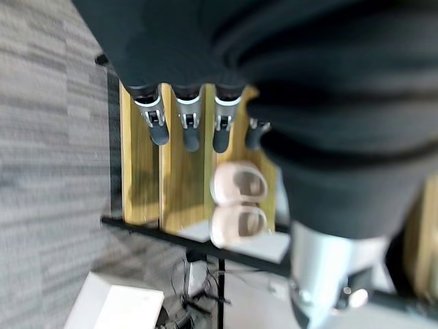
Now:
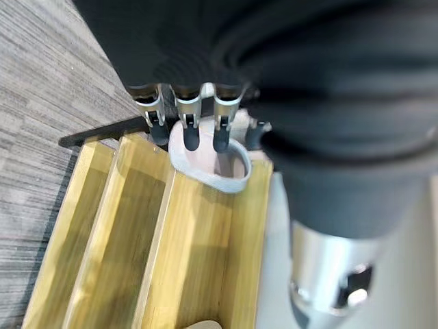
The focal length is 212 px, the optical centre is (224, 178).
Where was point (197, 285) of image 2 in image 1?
[239, 148]
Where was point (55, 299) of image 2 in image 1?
[136, 181]
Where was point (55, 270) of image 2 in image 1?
[131, 162]
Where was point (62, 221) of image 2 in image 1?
[125, 127]
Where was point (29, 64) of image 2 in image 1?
out of view
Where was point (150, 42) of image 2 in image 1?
on the gripper
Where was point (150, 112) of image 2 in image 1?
on the gripper
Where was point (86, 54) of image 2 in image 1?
out of view
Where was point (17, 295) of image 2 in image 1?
[106, 186]
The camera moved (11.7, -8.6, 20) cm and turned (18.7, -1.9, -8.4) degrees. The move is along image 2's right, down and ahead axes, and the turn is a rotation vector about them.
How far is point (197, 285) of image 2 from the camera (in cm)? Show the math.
Same point in image 1: (239, 148)
Lens distortion: small
Corrected for the turn = (239, 148) rotated by (-18.7, 1.9, 8.4) degrees = (245, 221)
Shift in y = 221 - 285 = -64 px
Pixels from centre = 221 - 178 = 43 px
Depth = (focal length * move down - pixels from centre * move ahead) / shift = (212 * (-8.6) - 43 * 20) / (-64) = (-1823.2 - 860) / (-64) = -2683.2 / (-64) = 41.9 cm
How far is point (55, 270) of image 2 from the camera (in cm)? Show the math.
Same point in image 1: (131, 162)
Lens distortion: small
Corrected for the turn = (131, 162) rotated by (-18.7, 1.9, 8.4) degrees = (136, 219)
Shift in x = 136 - 55 = 81 px
Pixels from centre = 136 - 224 = -88 px
Depth = (focal length * move right - pixels from centre * move ahead) / shift = (212 * 11.7 - (-88) * 20) / 81 = (2480.4 - (-1760)) / 81 = 4240.4 / 81 = 52.4 cm
